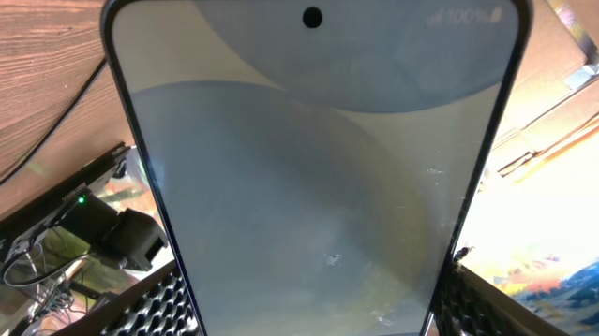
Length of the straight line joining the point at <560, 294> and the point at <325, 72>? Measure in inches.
About 58.5 inches, straight-line.
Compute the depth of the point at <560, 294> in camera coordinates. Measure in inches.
Estimated at 43.2 inches.
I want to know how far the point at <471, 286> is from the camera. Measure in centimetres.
About 7.2 centimetres from the camera.
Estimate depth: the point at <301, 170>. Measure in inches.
Close to 2.7 inches.
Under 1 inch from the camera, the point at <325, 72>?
No.
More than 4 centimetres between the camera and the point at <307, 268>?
Yes.
